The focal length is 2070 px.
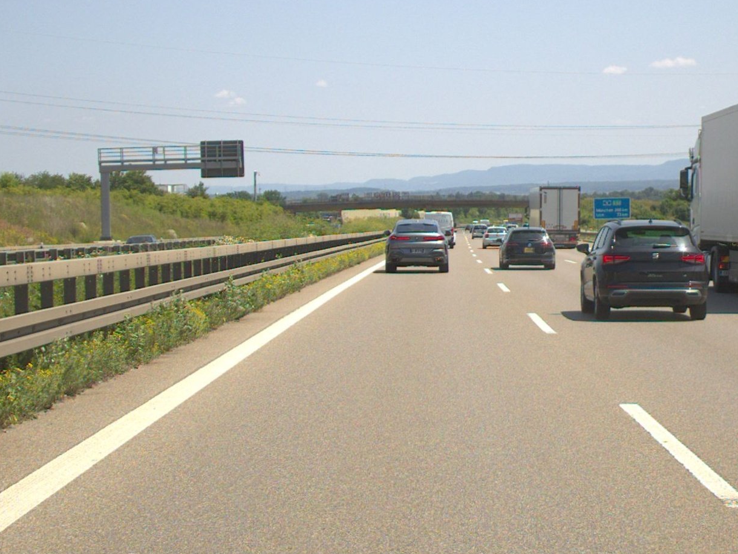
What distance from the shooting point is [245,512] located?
11.1m

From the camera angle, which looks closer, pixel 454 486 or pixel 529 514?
pixel 529 514

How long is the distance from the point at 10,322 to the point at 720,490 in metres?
6.74

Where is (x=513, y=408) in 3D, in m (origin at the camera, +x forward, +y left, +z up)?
(17.20, -1.20, -1.09)

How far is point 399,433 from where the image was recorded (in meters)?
15.2

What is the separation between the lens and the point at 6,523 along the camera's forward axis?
10.7m

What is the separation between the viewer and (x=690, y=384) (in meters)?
19.8

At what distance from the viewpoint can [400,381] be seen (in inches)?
796

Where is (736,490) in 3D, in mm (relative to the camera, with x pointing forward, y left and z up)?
(11969, -2131, -1230)

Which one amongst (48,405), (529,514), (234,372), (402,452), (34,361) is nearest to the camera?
(529,514)

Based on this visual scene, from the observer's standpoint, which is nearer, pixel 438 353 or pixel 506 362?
pixel 506 362

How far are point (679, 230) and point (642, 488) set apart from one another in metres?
19.3

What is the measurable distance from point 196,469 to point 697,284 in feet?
61.4

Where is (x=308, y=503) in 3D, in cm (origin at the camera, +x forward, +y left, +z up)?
(1144, 33, -124)

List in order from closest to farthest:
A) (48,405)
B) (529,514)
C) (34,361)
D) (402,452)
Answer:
(529,514), (402,452), (48,405), (34,361)

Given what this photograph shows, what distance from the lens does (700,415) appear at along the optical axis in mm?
16552

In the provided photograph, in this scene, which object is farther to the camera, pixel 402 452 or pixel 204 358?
pixel 204 358

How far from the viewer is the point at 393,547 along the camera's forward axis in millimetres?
9878

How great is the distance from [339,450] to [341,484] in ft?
6.07

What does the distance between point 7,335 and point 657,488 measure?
6.20 m

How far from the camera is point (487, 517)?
10.8 meters

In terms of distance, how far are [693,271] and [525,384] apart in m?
11.6

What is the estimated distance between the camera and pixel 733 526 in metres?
10.5
